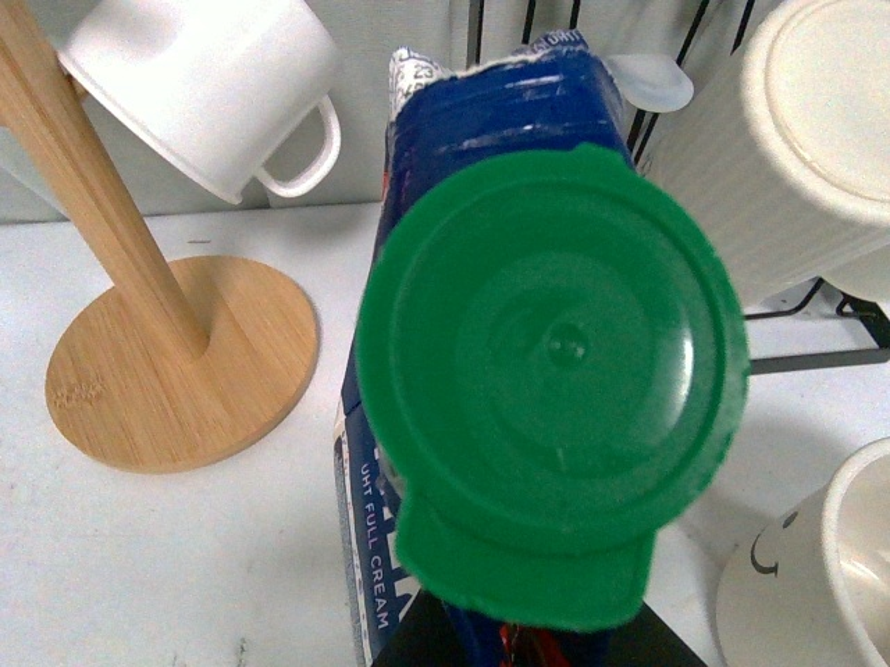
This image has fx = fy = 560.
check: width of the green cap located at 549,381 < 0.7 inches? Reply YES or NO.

NO

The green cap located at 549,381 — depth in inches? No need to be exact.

2 inches

